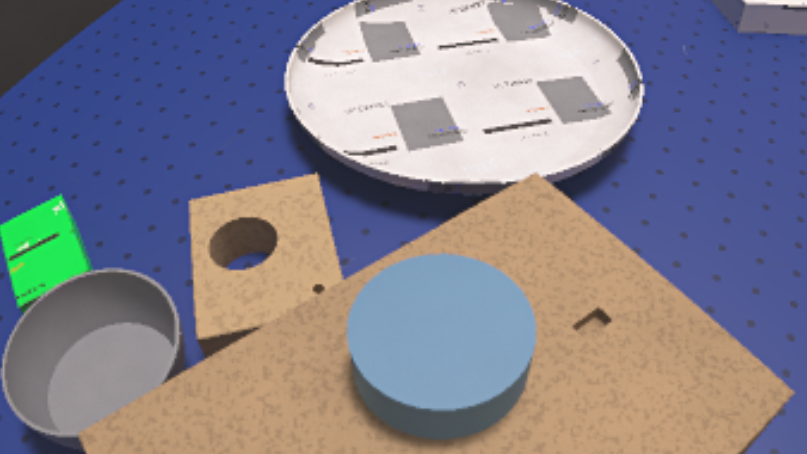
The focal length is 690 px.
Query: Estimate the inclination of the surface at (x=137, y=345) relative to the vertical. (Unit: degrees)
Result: 90
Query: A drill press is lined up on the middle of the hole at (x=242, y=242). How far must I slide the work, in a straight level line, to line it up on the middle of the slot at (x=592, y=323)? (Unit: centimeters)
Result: 13.6
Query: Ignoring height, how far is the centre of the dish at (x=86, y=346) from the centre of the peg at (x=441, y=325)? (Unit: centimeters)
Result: 12.6
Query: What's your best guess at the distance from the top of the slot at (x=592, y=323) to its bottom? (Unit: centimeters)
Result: 0.5
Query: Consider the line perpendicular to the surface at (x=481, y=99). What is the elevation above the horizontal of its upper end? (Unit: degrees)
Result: 90
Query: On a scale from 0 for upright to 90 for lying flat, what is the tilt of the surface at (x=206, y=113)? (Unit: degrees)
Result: 90
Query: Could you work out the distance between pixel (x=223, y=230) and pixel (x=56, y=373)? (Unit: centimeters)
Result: 9.0
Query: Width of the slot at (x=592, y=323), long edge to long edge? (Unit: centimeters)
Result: 0.7
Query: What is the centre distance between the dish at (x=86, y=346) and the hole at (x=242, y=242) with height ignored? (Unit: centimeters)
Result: 7.3
